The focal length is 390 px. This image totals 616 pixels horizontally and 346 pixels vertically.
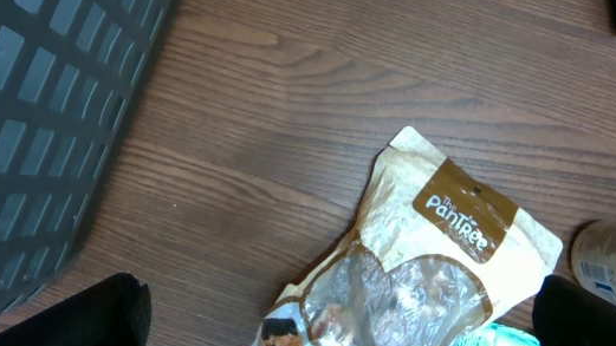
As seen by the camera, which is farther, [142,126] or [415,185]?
[142,126]

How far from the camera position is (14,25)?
16.4 centimetres

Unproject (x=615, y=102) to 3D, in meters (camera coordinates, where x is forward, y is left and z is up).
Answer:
(0.323, -0.275, 0.063)

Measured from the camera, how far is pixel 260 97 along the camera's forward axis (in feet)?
1.088

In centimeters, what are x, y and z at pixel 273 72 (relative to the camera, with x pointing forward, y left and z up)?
(33.3, 2.9, 8.7)

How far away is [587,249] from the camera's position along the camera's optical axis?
0.957 ft

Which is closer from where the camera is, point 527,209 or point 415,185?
point 415,185

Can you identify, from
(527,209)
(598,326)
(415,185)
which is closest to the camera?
(598,326)

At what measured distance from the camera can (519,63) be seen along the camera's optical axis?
0.329 meters

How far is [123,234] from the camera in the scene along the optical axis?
0.325 meters

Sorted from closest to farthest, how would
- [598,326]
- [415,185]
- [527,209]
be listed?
[598,326]
[415,185]
[527,209]

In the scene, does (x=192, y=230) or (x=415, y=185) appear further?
(x=192, y=230)

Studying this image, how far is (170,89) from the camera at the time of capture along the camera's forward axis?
33.4 cm

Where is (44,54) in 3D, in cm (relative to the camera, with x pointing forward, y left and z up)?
(18.6, 12.5, 5.6)

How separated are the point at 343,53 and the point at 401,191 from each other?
13.3 centimetres

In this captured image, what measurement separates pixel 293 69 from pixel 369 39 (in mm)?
72

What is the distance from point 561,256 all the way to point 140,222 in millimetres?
354

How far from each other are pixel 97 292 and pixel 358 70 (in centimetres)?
28.8

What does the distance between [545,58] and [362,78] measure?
0.548 feet

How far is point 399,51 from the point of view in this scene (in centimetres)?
33.2

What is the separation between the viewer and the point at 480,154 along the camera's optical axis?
0.323m

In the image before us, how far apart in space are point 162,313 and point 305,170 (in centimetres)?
16.4

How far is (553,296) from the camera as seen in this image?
84mm
